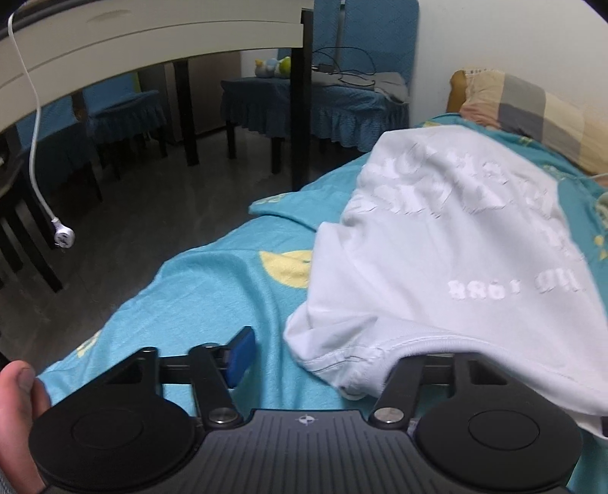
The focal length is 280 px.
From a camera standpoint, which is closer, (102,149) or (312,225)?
(312,225)

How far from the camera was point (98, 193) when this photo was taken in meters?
1.111

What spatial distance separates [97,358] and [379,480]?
0.734 feet

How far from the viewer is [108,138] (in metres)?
1.110

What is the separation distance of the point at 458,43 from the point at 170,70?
1.454m

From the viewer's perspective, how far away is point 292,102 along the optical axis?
74.1 cm

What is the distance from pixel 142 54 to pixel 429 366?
21.86 inches

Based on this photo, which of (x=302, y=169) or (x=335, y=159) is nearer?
(x=302, y=169)

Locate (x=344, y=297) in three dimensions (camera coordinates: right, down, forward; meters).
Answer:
(0.022, 0.018, 0.164)

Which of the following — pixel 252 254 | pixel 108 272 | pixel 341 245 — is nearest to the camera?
pixel 341 245

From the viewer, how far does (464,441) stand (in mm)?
46

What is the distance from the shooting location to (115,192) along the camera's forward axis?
1.178 meters

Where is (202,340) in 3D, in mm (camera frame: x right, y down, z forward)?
(-75, 53, 189)

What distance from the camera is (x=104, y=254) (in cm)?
86.0

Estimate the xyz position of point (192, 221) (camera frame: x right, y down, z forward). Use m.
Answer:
(-0.427, -0.165, 0.985)

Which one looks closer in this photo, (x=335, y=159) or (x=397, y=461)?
(x=397, y=461)

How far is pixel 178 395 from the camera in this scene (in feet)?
0.507

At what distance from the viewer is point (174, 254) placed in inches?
33.78

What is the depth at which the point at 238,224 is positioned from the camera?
3.167 ft

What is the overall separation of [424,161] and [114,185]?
1539mm

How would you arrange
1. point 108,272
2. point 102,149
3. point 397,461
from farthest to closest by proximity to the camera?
point 102,149 → point 108,272 → point 397,461

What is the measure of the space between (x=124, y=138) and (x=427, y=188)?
155.8cm

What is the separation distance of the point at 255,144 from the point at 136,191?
69.2 centimetres
